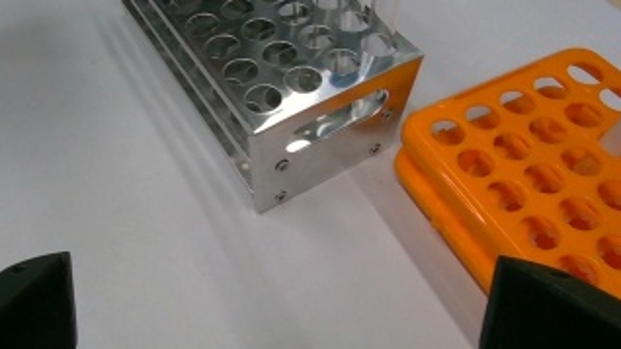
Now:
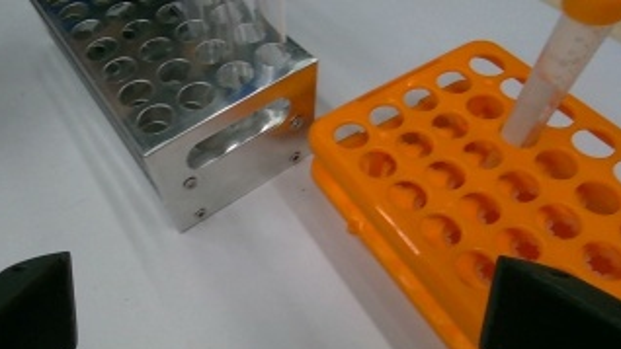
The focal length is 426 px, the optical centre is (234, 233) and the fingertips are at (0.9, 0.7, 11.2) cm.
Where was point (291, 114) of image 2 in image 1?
[386, 105]
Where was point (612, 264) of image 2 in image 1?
out of view
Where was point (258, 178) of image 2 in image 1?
[338, 166]
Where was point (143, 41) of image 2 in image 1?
[245, 20]
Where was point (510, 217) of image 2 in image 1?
[610, 225]
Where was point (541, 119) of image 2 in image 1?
out of view
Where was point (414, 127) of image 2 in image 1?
[511, 129]
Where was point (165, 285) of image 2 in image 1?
[242, 264]
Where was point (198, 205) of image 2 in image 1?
[281, 188]
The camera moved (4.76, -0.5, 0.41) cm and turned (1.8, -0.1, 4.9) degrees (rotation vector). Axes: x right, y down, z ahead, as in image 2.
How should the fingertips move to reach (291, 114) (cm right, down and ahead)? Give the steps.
In image 1: (386, 105)
Lens distortion: small
Corrected for the turn = (386, 105) rotated by (-1.8, 0.1, -4.9) degrees = (375, 107)
Disparity in x = 375 - 291 = 84 px
Pixels from centre = 375 - 234 = 141 px
Depth = (focal length × move right - pixels from centre × move ahead) / disparity = (426 × 4.76 - 141 × 0.41) / 84 = (2027.76 - 57.81) / 84 = 1969.95 / 84 = 23.5 cm
Right of the camera = (x - centre x) × depth / focal length = (291 - 234) × 23.5 / 426 = 3.1 cm
Down from the camera = (y - centre y) × depth / focal length = (114 - 233) × 23.5 / 426 = -6.6 cm
Offset = (right, down, depth) - fingertips = (3.1, -6.6, 23.5) - (0.9, 0.7, 11.2) = (2.2, -7.3, 12.3) cm
Between the fingers? no
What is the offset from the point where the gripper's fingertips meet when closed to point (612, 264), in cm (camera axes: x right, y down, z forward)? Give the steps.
In image 1: out of view, so can't triangulate
Depth ≈ 17.5 cm
Right of the camera ≈ 15.7 cm
Down from the camera ≈ 1.3 cm
Offset = (right, down, depth) - fingertips = (15.7, 1.3, 17.5) - (0.9, 0.7, 11.2) = (14.8, 0.6, 6.3) cm
Between the fingers? no
